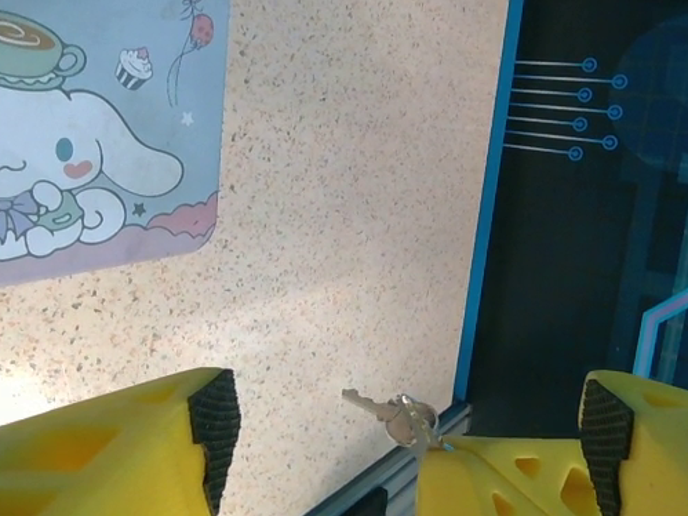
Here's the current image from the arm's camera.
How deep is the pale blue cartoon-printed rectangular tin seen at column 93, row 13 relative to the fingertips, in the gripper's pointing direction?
4.9 in
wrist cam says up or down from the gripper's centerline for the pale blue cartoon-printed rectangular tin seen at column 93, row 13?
up
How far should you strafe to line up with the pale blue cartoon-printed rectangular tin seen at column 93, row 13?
4.3 in to the left
